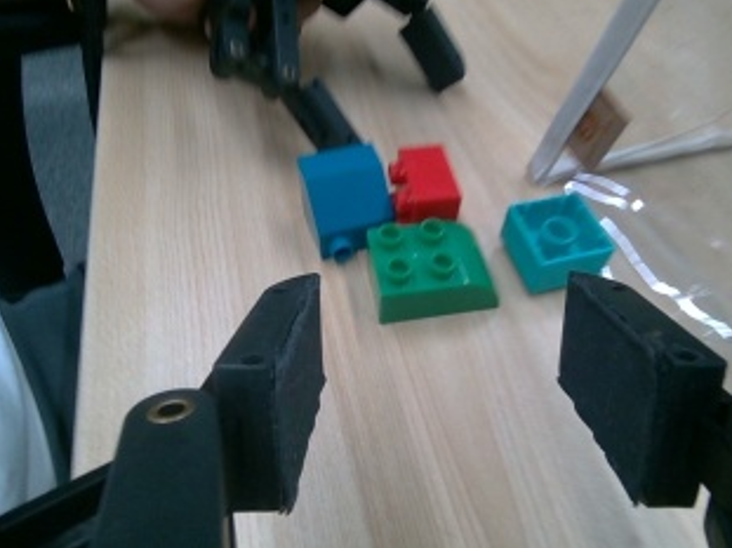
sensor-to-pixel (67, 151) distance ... 1.120m
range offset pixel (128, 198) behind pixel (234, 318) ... 0.038m
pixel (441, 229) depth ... 0.192m
